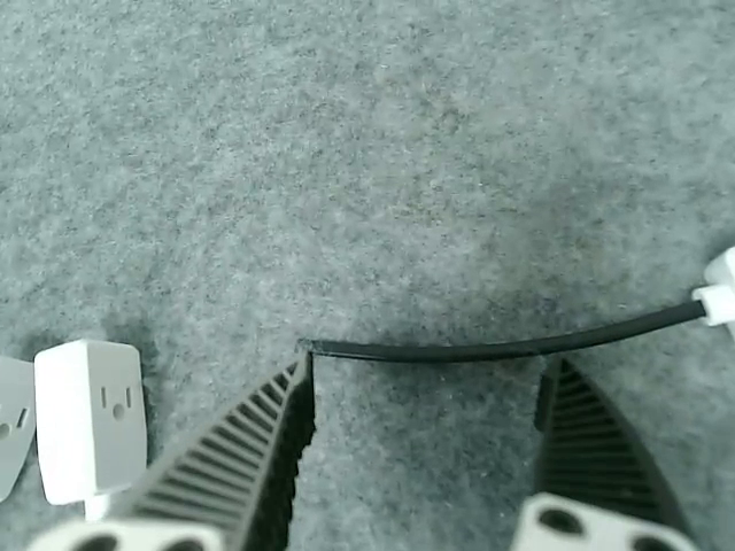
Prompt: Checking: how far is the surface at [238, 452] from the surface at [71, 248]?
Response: 13.6 cm

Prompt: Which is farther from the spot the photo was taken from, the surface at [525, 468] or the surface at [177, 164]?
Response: the surface at [177, 164]

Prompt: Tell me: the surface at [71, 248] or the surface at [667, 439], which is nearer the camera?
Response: the surface at [667, 439]

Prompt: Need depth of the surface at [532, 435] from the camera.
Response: 14.8 cm

